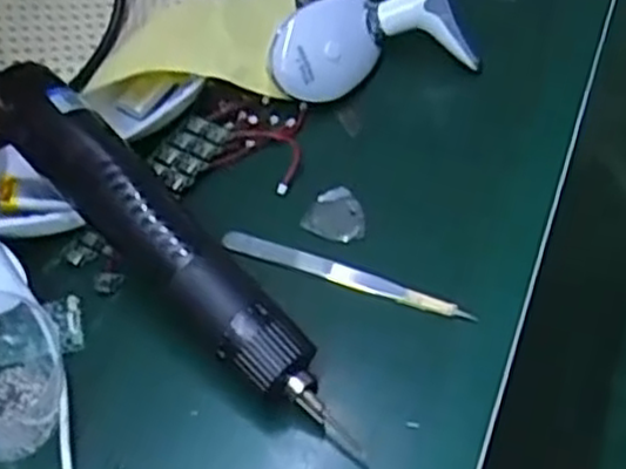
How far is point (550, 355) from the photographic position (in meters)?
1.111

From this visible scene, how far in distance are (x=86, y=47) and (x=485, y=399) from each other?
0.936ft

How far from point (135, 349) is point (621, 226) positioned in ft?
3.667

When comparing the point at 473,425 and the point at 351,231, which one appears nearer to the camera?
the point at 473,425

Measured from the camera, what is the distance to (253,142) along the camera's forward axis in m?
0.446

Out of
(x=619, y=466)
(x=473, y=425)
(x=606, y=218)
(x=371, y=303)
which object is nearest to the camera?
(x=473, y=425)

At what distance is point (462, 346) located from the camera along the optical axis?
37.5 centimetres

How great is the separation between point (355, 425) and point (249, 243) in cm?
10.6

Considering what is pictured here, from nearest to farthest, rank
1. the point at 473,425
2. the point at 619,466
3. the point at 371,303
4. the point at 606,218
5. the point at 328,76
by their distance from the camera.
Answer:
the point at 473,425
the point at 371,303
the point at 328,76
the point at 619,466
the point at 606,218

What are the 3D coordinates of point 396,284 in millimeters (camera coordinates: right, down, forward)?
(39, 24, 390)

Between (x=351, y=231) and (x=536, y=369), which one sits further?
(x=536, y=369)

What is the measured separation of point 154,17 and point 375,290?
194mm

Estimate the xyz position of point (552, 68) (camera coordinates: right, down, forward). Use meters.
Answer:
(0.136, -0.094, 0.469)

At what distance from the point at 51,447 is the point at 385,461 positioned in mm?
140

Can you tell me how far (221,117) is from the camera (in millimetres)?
455

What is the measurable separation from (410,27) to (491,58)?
0.050 metres

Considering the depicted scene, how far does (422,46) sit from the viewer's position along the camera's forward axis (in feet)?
1.559

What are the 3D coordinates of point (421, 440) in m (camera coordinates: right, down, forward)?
(0.045, 0.087, 0.348)

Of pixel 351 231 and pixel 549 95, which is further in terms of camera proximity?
pixel 549 95

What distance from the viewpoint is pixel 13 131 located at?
0.382m

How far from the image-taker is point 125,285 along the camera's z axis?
0.392m

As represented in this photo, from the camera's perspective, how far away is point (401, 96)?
47.6 centimetres

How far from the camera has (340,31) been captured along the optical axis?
1.486 ft
